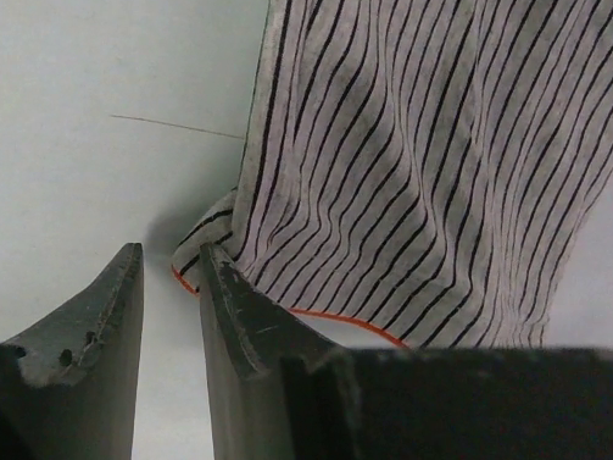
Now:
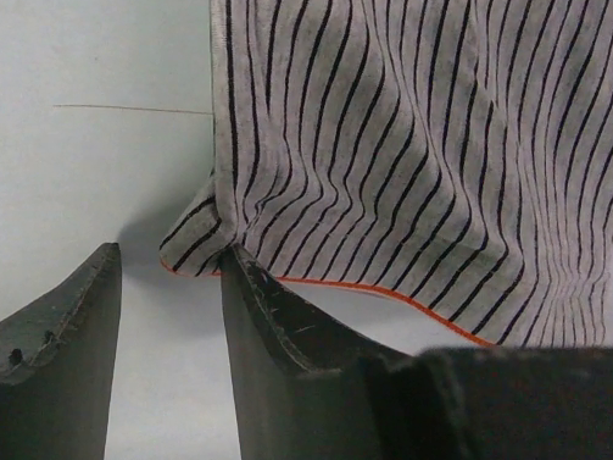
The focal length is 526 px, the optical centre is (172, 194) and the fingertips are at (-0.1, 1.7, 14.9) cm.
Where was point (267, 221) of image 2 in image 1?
[272, 252]
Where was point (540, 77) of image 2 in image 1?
[518, 141]
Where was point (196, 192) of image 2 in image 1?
[214, 202]
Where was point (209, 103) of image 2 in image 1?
[243, 128]
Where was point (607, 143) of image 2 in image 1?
[563, 204]
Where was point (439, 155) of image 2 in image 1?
[427, 199]
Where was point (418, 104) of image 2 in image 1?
[415, 151]
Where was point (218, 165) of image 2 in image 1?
[242, 184]
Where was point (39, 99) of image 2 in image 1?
[94, 107]
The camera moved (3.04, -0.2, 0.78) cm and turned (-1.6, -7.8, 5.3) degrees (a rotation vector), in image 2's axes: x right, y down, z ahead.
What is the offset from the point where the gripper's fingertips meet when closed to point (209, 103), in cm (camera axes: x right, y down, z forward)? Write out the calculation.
Same point in image 1: (243, 128)
Lens distortion: small
Corrected for the turn = (243, 128) rotated by (1.6, 7.8, -5.3) degrees = (311, 101)
Shift in x = 311 − 209 = 102 px
Pixels from centre = 311 − 172 = 139 px
Depth = (focal length × move right − pixels from centre × move ahead) / shift = (526 × 3.04 − 139 × 0.78) / 102 = (1599.04 − 108.42) / 102 = 1490.62 / 102 = 14.6 cm
Right of the camera = (x − centre x) × depth / focal length = (209 − 172) × 14.6 / 526 = 1.0 cm
Down from the camera = (y − centre y) × depth / focal length = (103 − 194) × 14.6 / 526 = -2.5 cm
From the fingertips = (right, down, depth) − fingertips = (1.0, -2.5, 14.6) − (-0.1, 1.7, 14.9) = (1.1, -4.2, -0.3) cm
Between the fingers? no
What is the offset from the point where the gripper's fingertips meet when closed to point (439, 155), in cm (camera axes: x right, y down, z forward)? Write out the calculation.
Same point in image 1: (427, 199)
Lens distortion: small
Corrected for the turn = (427, 199) rotated by (1.6, 7.8, -5.3) degrees = (521, 155)
Shift in x = 521 − 439 = 82 px
Pixels from centre = 521 − 172 = 349 px
Depth = (focal length × move right − pixels from centre × move ahead) / shift = (526 × 3.04 − 349 × 0.78) / 82 = (1599.04 − 272.22) / 82 = 1326.82 / 82 = 16.2 cm
Right of the camera = (x − centre x) × depth / focal length = (439 − 172) × 16.2 / 526 = 8.2 cm
Down from the camera = (y − centre y) × depth / focal length = (155 − 194) × 16.2 / 526 = -1.2 cm
From the fingertips = (right, down, depth) − fingertips = (8.2, -1.2, 16.2) − (-0.1, 1.7, 14.9) = (8.3, -2.9, 1.3) cm
Between the fingers? no
